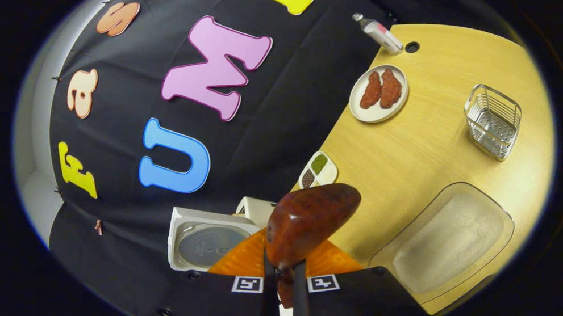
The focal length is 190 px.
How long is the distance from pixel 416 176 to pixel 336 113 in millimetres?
489

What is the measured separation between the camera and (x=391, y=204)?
0.34 m

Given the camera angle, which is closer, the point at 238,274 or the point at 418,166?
the point at 238,274

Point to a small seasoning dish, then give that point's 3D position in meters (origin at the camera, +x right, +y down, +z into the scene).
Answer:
(318, 169), at (0.125, 0.044, 0.599)

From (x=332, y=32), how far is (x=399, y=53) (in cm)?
29.6

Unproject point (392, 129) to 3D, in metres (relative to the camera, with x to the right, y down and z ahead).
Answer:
(0.284, -0.080, 0.396)

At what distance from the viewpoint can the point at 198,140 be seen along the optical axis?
2.087 feet

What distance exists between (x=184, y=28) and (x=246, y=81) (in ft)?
1.16

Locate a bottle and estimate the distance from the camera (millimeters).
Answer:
(381,33), 339 millimeters

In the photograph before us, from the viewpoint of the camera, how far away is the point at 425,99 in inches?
12.33

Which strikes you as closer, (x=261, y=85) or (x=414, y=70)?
(x=414, y=70)

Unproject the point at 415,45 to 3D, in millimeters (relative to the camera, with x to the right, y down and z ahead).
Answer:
(417, -386, 331)

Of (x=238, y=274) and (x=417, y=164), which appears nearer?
(x=238, y=274)

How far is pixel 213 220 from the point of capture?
32.7 centimetres

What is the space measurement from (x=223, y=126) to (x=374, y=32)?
2.061ft

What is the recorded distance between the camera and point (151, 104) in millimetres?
519

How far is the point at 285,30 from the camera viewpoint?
50.5cm

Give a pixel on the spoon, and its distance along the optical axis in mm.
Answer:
(309, 220), 71 mm

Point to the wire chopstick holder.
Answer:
(492,121)

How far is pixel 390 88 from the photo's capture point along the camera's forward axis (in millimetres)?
406

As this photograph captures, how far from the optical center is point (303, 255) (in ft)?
0.27
